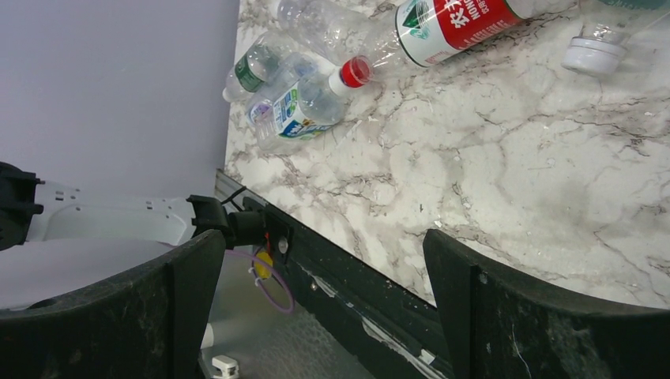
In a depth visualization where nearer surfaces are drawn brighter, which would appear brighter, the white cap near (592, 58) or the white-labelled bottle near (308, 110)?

the white cap

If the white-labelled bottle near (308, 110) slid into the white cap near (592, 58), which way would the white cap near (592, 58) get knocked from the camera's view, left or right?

right

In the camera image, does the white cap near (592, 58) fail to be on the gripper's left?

yes

